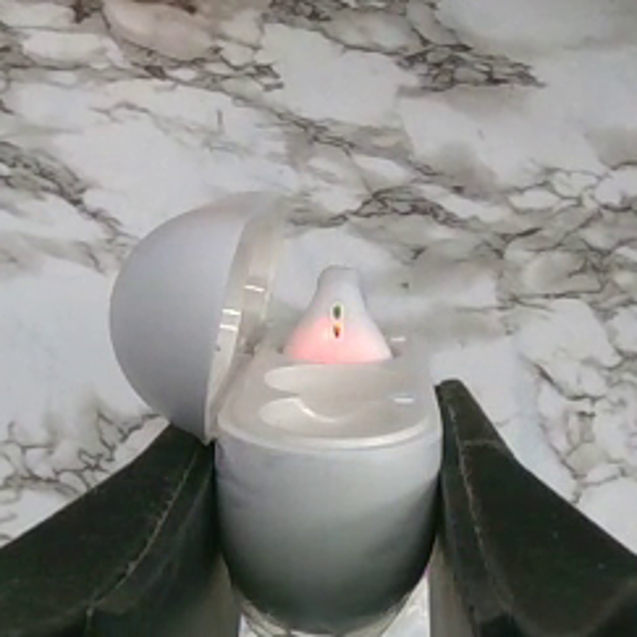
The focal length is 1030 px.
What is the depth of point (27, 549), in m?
0.083
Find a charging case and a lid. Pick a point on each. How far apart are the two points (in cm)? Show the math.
Charging case: at (321, 418), depth ≈ 10.5 cm
Lid: at (187, 305), depth ≈ 10.0 cm
Difference across the image ≈ 1.7 cm
Depth difference = 10.5 - 10.0 = 0.5 cm
Distance = √(difference across the image² + depth difference²) = √(1.7² + 0.5²) = 1.8 cm
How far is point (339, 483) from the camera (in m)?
0.097
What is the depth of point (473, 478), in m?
0.102
